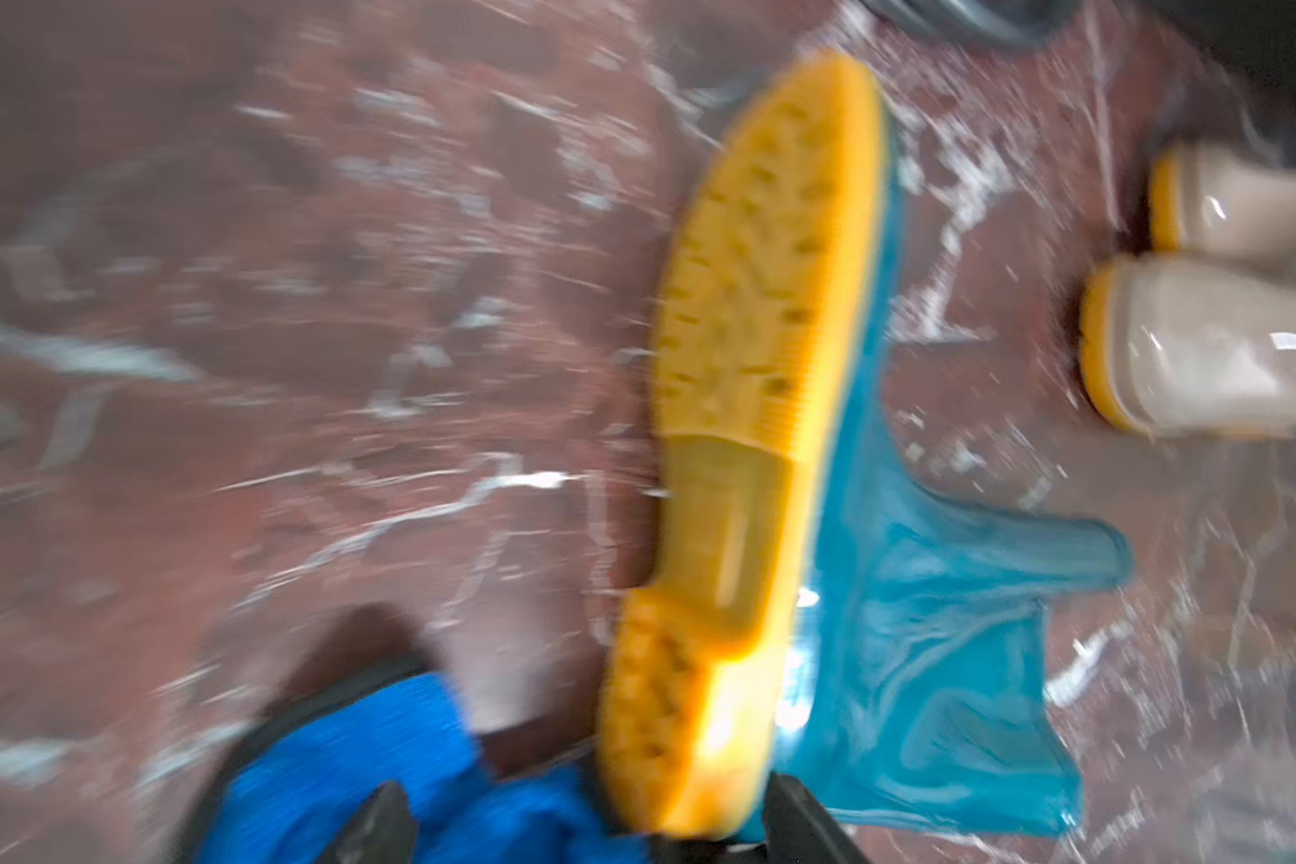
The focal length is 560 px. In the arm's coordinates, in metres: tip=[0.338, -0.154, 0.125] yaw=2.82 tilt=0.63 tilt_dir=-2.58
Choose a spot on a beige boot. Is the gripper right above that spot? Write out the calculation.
Beige boot: at (1211, 348)
Where the gripper would land: (452, 640)
Offset right in the picture ≈ 0.384 m
Offset up in the picture ≈ 0.116 m
Picture right, in the arm's axes = (cos(yaw), sin(yaw)) = (cos(2.82), sin(2.82)) = (-0.949, 0.316)
Picture up, in the arm's axes = (-sin(yaw), cos(yaw)) = (-0.316, -0.949)
Move = offset right · picture right + offset up · picture up = 0.384 · (-0.949, 0.316) + 0.116 · (-0.316, -0.949) = (-0.401, 0.011) m
Target = tip + move = (0.338, -0.154) + (-0.401, 0.011) = (-0.063, -0.143) m
Length of the move = √((-0.401)² + 0.011²) = 0.401 m
Lined up (within 0.02 m)? 0.401 ≥ 0.02, so no
